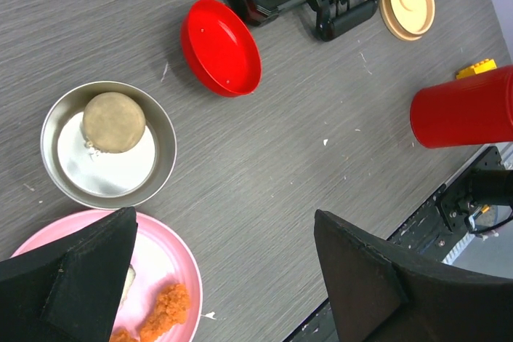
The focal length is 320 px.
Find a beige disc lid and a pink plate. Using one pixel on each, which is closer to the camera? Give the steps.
Beige disc lid: pixel (112, 118), depth: about 29.7 cm
Pink plate: pixel (164, 263), depth: about 35.0 cm
Depths: 29.7 < 35.0
Closer: beige disc lid
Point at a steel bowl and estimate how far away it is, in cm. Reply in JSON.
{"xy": [70, 105], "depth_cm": 28.5}
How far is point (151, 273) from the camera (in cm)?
34.6
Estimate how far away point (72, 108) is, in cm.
29.4
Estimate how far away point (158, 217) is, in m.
0.36
